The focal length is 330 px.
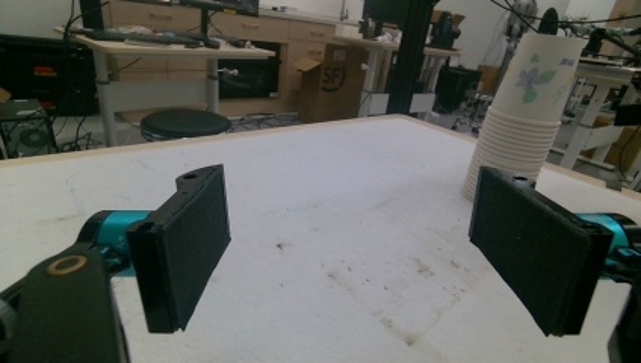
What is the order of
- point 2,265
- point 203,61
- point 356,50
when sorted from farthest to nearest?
point 356,50 > point 203,61 > point 2,265

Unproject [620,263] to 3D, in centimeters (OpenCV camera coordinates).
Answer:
(6.2, 1.7, 6.8)

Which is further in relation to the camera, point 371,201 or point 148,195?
point 371,201

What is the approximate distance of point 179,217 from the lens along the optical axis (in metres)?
0.072

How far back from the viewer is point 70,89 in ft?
7.117

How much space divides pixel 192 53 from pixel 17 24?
64.99 inches

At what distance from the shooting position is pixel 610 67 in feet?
4.201

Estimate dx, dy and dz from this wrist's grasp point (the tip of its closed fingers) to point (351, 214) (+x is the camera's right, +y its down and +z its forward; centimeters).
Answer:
(2.1, 2.5, 21.4)

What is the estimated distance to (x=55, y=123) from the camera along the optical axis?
6.929ft

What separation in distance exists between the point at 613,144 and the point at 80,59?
13.373ft

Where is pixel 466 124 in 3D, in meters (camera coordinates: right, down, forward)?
(1.449, -0.560, 3.254)

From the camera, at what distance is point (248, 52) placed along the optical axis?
155.7 centimetres

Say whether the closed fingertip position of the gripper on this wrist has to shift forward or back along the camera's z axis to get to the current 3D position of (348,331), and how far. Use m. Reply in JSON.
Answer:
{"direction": "forward", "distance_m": 0.087}

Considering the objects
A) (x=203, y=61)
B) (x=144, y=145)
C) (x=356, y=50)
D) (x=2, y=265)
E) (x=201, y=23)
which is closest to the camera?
(x=2, y=265)

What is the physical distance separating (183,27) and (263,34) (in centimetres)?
64.2

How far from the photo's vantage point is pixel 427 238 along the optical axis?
0.998ft

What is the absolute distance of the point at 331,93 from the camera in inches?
104.84

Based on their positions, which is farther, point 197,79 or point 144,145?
point 197,79

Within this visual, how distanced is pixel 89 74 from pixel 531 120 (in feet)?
8.625

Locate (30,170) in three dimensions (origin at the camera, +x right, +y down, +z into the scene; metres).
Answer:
(-0.291, -0.011, 0.327)

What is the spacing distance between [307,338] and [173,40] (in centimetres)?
154.8

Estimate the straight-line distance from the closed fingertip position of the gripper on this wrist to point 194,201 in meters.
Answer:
0.053

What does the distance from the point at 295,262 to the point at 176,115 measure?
1.156 metres

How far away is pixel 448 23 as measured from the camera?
2.856 m

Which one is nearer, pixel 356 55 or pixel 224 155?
pixel 224 155

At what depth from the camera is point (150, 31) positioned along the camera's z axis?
61.26 inches

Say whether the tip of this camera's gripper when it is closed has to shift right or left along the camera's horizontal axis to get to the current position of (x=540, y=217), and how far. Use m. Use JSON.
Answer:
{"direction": "right", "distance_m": 0.042}
